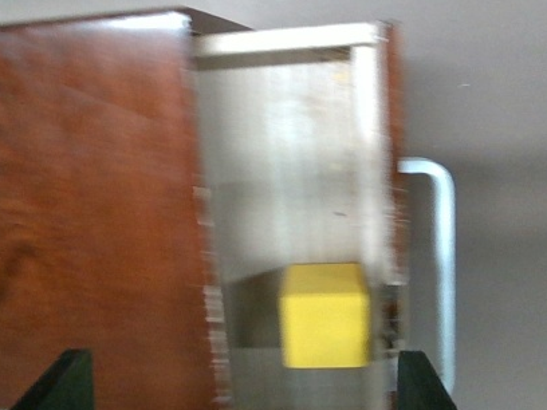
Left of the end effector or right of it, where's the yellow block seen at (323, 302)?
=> For the yellow block seen at (323, 302), it's right.
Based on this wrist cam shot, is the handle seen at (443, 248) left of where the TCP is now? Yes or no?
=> No
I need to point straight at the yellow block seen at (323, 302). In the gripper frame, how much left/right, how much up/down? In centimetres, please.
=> You'd move 3.7 centimetres to the right and 3.1 centimetres down.
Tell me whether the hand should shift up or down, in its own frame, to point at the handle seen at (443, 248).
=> In the gripper's frame, the vertical direction toward the handle seen at (443, 248) is down.
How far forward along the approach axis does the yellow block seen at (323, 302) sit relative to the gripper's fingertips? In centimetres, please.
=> 14.2 centimetres more.
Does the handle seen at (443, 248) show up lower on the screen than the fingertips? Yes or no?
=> No.
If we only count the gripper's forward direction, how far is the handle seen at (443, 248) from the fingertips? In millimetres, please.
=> Estimated 299 millimetres.
